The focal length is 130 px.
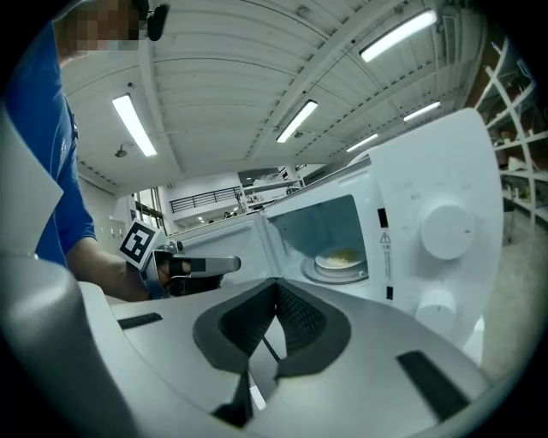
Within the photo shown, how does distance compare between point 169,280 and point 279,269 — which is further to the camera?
point 279,269

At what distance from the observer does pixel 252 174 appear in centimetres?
387.2

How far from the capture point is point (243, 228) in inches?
14.86

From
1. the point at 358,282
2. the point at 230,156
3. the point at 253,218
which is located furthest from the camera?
the point at 230,156

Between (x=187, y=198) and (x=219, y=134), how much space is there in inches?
99.00

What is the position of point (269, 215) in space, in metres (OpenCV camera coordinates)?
(-0.013, -0.002, 0.371)

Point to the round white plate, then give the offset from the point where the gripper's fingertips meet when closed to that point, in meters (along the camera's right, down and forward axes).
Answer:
(324, 263), offset (0.138, 0.068, 0.199)

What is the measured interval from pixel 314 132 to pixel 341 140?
1.20 meters

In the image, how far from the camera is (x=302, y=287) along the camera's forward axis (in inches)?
3.32

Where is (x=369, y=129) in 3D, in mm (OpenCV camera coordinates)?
(2806, -2537, 2839)

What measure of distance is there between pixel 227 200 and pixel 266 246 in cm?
400.4

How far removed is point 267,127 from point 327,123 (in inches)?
61.32

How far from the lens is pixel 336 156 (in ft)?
13.61

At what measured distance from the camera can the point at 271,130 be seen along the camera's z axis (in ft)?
7.34

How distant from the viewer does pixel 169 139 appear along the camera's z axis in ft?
5.30

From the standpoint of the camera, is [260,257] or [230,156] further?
[230,156]

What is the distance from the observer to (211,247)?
0.34 meters

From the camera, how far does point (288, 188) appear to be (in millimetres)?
3372
